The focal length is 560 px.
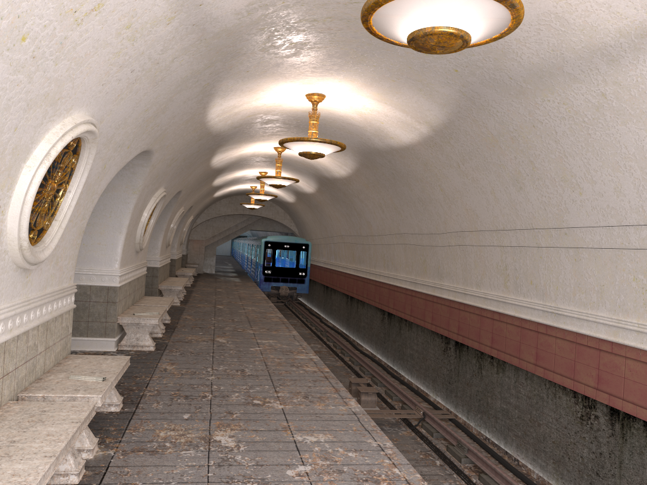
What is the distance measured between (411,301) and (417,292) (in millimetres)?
384

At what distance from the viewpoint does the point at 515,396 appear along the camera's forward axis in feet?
25.9

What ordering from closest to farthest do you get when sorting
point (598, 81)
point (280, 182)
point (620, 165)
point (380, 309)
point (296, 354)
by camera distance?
point (598, 81) < point (620, 165) < point (296, 354) < point (280, 182) < point (380, 309)

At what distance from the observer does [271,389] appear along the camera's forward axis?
22.3 ft

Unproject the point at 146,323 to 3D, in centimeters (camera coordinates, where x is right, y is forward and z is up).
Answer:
(-272, 859, -124)

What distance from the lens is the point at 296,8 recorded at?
502cm

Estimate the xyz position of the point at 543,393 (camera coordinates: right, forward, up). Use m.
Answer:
(2.85, 7.26, -1.95)

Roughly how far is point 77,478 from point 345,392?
3569mm

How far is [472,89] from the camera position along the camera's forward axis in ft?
20.8

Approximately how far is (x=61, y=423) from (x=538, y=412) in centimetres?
592

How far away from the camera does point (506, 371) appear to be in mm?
8190

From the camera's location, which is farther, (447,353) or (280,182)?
(280,182)

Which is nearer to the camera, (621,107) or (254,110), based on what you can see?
(621,107)

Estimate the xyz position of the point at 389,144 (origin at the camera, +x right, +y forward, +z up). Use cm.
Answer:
(114, 967, 170)

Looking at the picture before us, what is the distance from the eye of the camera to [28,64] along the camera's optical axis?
9.66 ft

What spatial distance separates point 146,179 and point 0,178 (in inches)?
190

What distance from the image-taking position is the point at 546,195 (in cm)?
667

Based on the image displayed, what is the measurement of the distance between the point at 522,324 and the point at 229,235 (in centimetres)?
2316

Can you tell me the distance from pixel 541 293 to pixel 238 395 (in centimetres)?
403

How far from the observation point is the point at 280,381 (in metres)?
7.25

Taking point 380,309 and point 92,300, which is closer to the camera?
point 92,300

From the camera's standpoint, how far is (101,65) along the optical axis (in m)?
3.82

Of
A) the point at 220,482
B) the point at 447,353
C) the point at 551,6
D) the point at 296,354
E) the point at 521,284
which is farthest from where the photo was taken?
the point at 447,353
